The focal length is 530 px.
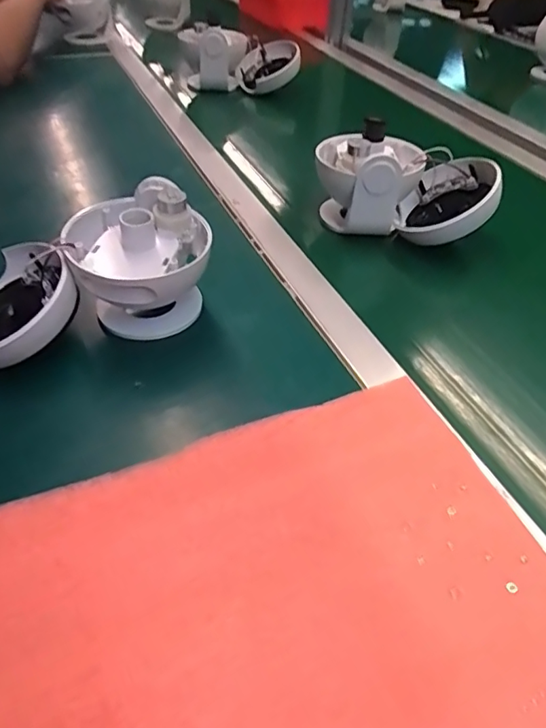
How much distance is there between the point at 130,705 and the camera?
0.252 m

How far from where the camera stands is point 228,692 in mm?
259

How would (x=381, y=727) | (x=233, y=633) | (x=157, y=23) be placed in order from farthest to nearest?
(x=157, y=23)
(x=233, y=633)
(x=381, y=727)

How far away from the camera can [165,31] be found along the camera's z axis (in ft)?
4.030

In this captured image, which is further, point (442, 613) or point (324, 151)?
point (324, 151)

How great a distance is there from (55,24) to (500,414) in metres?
1.108

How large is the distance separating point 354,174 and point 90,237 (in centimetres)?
26.5

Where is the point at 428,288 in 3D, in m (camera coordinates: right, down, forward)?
(0.181, -0.088, 0.621)

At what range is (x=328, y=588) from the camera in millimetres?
300

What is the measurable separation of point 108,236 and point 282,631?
330mm

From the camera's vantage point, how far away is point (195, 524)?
0.320 m

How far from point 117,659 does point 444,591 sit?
0.178 m

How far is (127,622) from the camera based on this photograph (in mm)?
282

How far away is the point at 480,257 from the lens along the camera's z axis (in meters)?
0.599

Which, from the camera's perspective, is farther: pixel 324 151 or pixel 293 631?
pixel 324 151

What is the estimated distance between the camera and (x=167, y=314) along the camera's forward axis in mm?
469

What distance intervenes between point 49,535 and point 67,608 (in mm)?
46

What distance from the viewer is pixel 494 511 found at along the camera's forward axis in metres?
0.334

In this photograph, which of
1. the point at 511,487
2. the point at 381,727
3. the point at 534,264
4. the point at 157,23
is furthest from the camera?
the point at 157,23

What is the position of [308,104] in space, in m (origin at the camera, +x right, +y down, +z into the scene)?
(0.063, -0.460, 0.947)

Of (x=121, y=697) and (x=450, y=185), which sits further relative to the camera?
(x=450, y=185)

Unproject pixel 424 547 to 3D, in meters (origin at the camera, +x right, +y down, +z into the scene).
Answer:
(0.090, 0.109, 0.317)

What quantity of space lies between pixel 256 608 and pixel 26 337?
25.1cm
